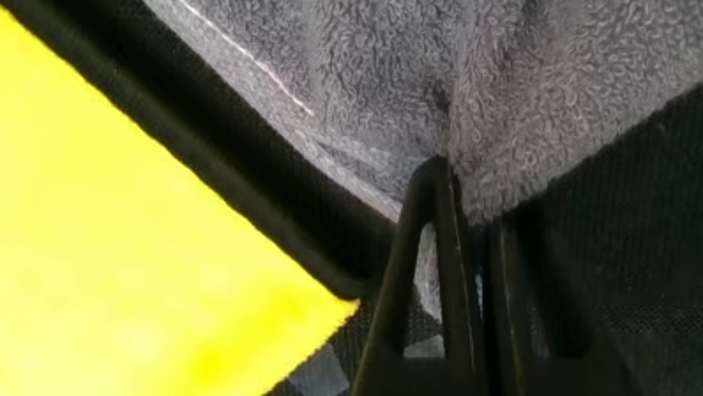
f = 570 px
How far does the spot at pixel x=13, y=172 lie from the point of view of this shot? 147 mm.
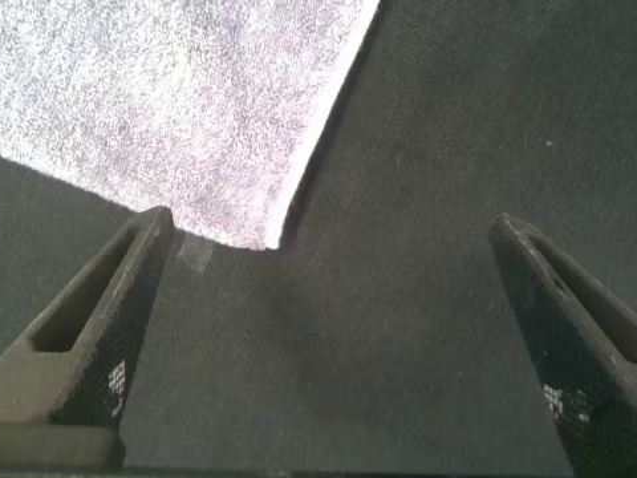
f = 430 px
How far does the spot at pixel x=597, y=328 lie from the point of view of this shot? 88 mm.
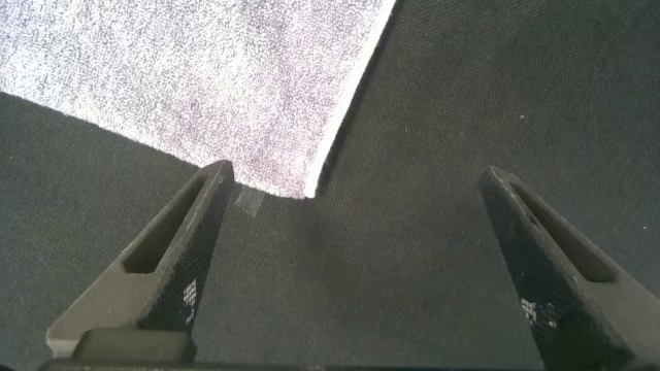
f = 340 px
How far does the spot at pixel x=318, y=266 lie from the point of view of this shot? 211 mm.
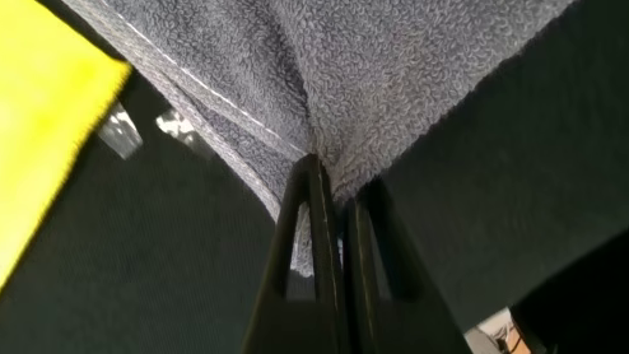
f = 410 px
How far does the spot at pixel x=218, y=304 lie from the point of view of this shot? 215 mm.
